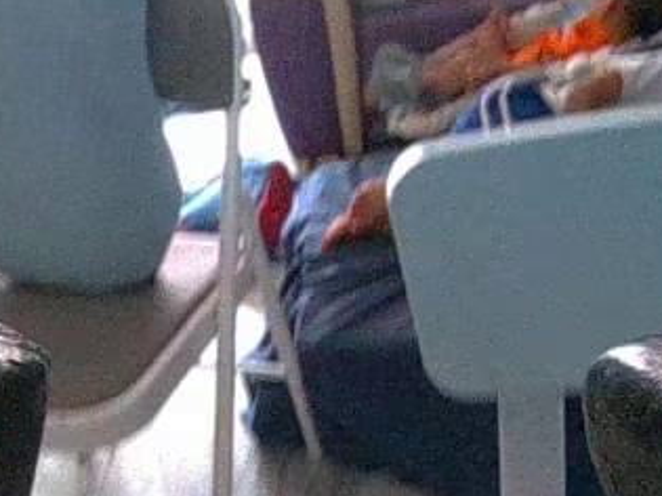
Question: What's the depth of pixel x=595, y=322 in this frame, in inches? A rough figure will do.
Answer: That's 24 inches.

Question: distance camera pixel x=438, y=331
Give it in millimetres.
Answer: I'd say 606 millimetres.

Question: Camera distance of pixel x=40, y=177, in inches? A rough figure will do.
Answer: Approximately 36 inches.

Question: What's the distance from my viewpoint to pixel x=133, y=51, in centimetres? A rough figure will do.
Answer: That's 89 centimetres.

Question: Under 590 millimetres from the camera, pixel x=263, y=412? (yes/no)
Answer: no

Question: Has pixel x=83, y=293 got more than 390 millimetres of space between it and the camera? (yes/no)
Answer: yes

